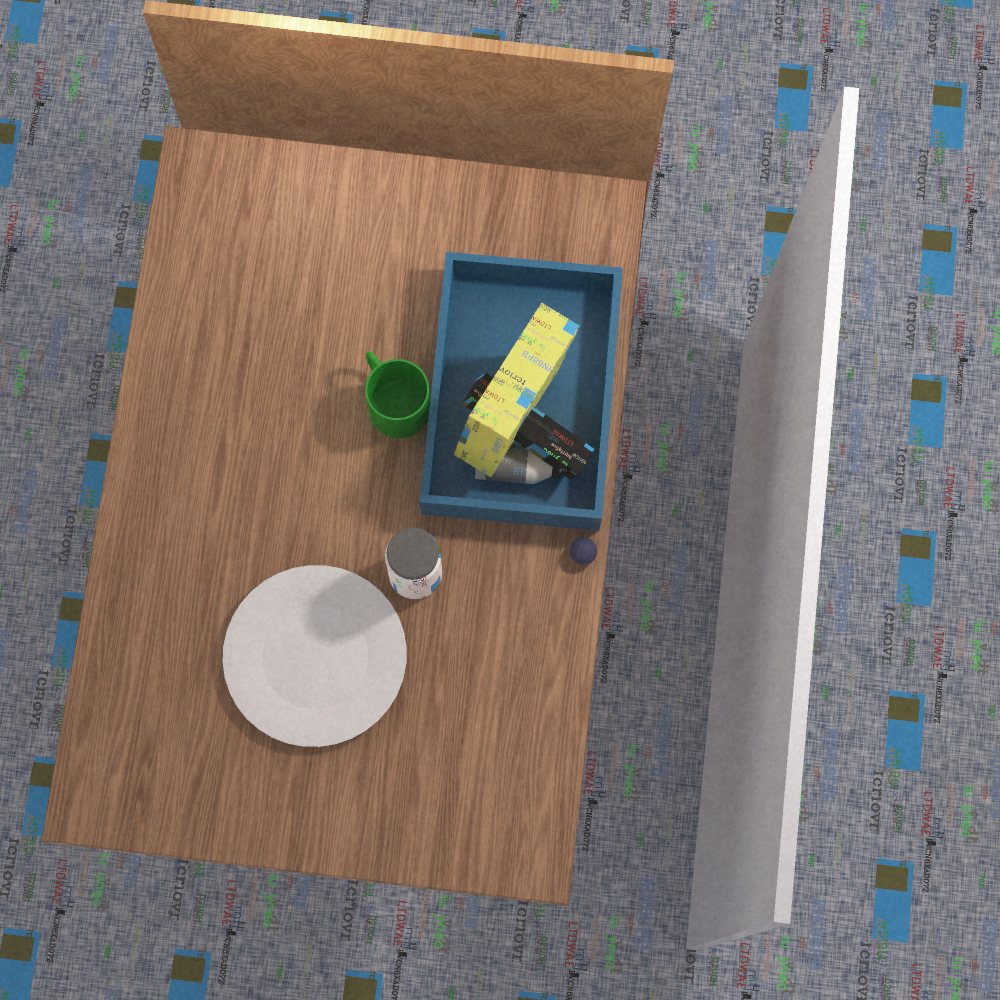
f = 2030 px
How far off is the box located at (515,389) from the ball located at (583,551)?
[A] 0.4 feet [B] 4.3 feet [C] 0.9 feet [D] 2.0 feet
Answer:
C
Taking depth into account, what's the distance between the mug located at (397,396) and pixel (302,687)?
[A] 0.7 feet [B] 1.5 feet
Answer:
B
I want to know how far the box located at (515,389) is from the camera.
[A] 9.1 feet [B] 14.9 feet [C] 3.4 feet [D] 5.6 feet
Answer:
A
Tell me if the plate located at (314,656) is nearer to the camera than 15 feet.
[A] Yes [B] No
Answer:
A
